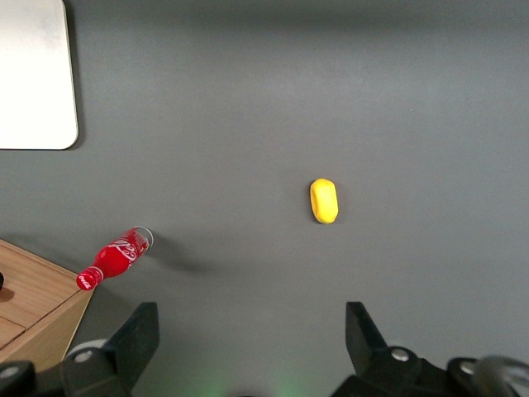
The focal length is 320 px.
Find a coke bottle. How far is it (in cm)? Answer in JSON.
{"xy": [114, 260], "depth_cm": 49.1}
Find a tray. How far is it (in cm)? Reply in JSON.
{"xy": [34, 74], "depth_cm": 55.2}
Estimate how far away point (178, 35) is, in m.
0.544
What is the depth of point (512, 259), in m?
0.629
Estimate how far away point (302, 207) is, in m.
0.604
